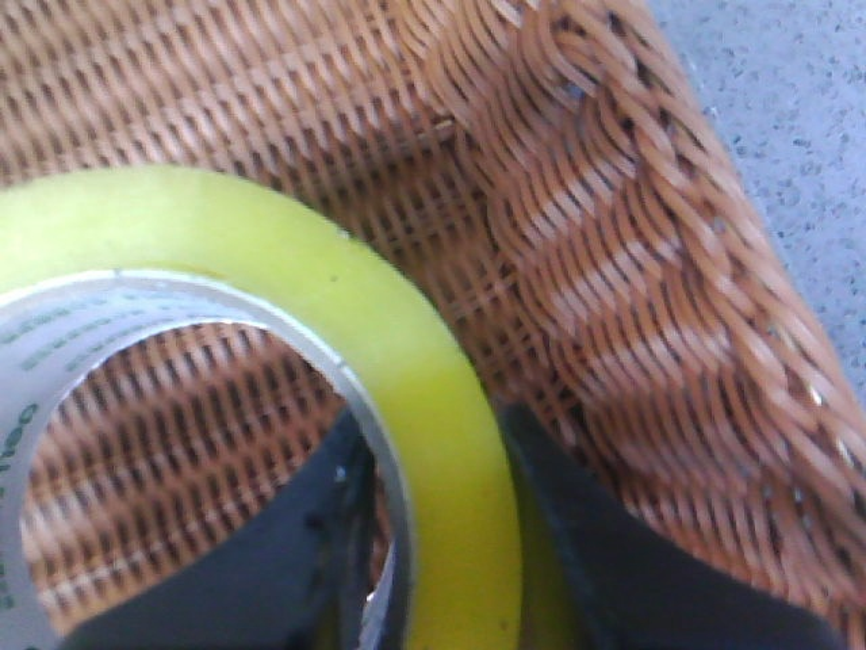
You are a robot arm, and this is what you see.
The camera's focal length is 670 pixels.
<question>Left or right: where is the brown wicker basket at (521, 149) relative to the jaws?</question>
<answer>right</answer>
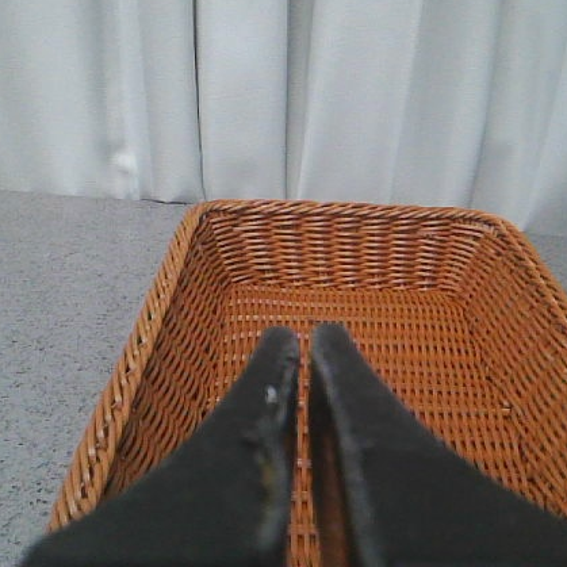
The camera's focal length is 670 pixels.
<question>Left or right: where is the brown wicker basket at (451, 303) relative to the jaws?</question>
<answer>right</answer>
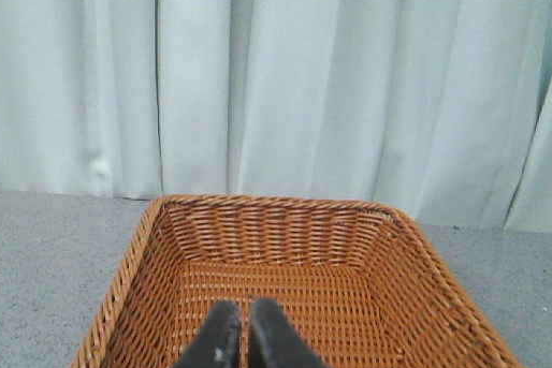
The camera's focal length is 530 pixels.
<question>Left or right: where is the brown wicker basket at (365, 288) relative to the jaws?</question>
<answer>right</answer>
